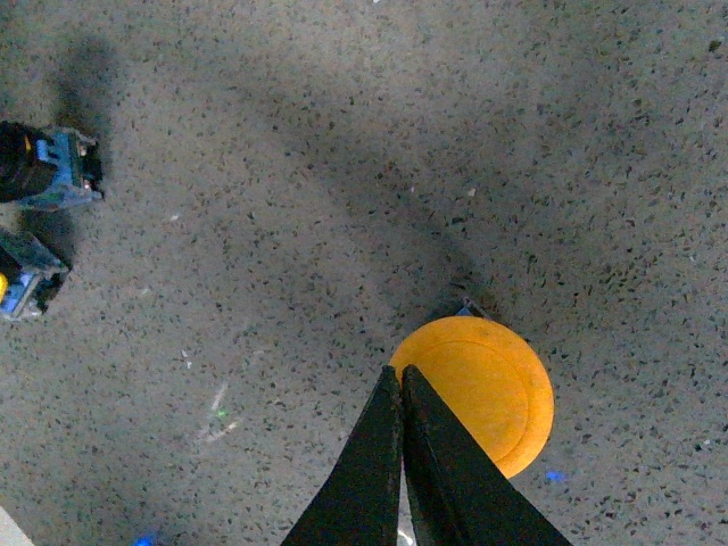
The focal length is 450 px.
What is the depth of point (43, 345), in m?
0.217
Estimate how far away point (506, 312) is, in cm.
16.1
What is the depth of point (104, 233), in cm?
20.8
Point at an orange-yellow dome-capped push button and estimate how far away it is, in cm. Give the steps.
Location: (481, 369)
Edges: (425, 326), (547, 438)
Size in pixels = √((547 − 425)² + (438 − 326)²) = 166 px
Physical size ≈ 3.6 cm
Depth = focal length × physical size ÷ size in pixels = 450 × 3.6 ÷ 166 = 9.8 cm
